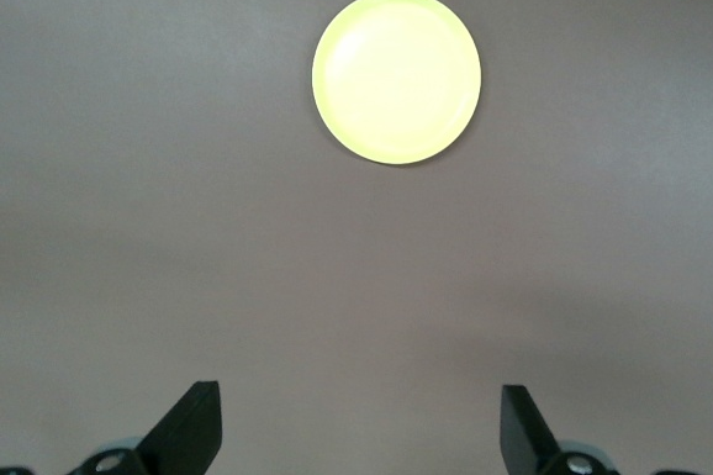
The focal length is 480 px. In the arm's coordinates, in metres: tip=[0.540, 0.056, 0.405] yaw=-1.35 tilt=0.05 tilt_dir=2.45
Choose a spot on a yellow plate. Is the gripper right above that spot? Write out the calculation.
Yellow plate: pixel (396, 66)
Where the gripper would land: (398, 224)
Error right in the picture ≈ 0.000 m
Error up in the picture ≈ 0.178 m
Picture right, in the arm's axes = (cos(yaw), sin(yaw)) = (cos(-1.35), sin(-1.35)) = (0.219, -0.976)
Picture up, in the arm's axes = (-sin(yaw), cos(yaw)) = (0.976, 0.219)
Move = error right · picture right + error up · picture up = 0.000 · (0.219, -0.976) + 0.178 · (0.976, 0.219) = (0.174, 0.039) m
New position = tip + move = (0.540, 0.056) + (0.174, 0.039) = (0.714, 0.095) m
Length of the move = √(0.174² + 0.039²) = 0.178 m
Lined up (within 0.02 m)? 0.178 ≥ 0.02, so no
